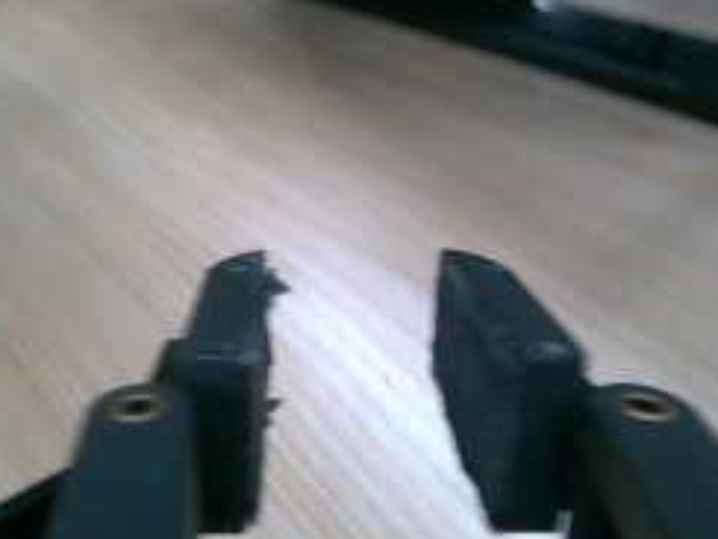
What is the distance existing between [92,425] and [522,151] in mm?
204

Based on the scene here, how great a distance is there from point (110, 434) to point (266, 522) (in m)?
0.13

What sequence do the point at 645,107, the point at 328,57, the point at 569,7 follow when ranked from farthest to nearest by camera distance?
the point at 328,57, the point at 569,7, the point at 645,107

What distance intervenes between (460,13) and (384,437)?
0.597 ft

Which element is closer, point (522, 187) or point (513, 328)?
point (513, 328)

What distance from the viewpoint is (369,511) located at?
178mm

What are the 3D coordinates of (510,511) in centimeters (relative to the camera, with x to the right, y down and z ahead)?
(1.8, 3.0, 8.1)

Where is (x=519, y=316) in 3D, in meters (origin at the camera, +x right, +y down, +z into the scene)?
(0.020, 0.006, 0.082)

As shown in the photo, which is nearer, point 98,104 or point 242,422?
point 242,422

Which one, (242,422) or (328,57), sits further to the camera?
(328,57)

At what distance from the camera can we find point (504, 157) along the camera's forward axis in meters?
0.24

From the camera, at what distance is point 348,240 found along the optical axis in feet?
0.76

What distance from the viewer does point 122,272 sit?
243 mm

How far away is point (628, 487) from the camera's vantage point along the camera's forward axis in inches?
2.50

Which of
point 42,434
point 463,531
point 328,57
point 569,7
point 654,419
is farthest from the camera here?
point 328,57

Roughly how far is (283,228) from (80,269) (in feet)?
0.28

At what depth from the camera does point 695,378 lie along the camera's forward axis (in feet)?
0.60

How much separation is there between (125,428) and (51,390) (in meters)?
0.18

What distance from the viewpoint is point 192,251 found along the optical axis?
0.793ft

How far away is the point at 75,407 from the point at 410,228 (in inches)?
5.23

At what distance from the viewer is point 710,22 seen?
25.8 centimetres

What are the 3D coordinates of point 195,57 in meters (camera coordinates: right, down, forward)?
(-0.081, -0.105, 0.311)

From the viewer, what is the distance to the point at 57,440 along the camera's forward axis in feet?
0.68
